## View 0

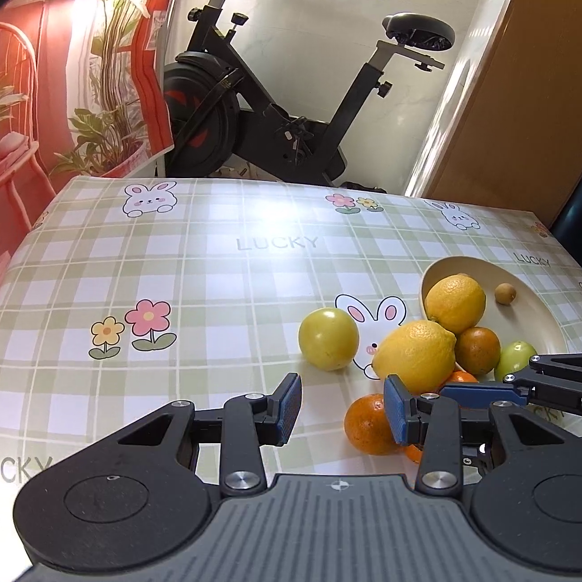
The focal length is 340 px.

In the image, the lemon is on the right.
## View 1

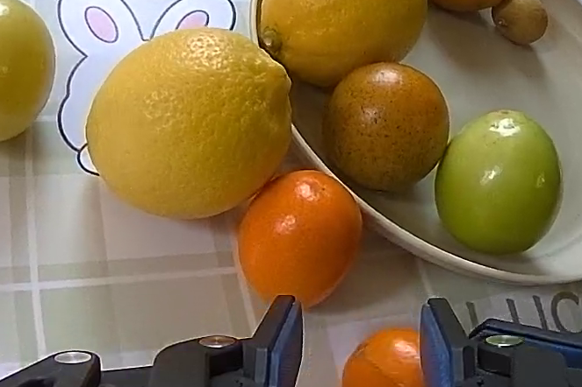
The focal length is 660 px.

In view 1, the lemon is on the left.
